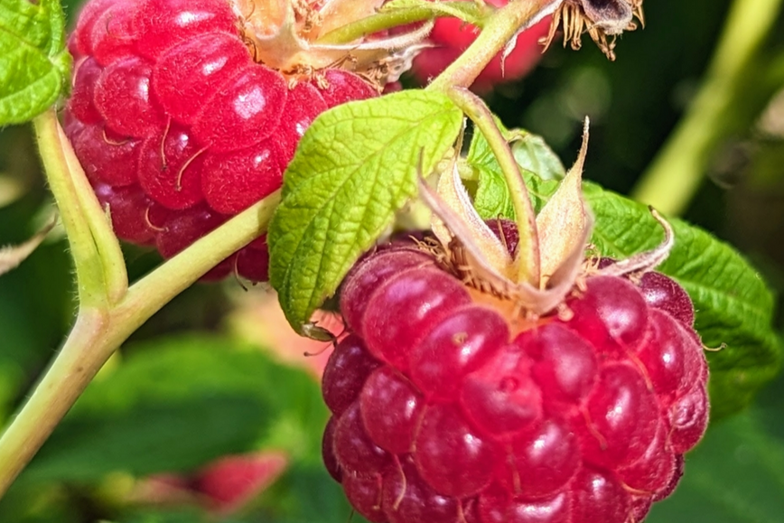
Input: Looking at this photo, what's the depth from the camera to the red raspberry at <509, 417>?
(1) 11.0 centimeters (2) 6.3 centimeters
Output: (1) 11.0 centimeters
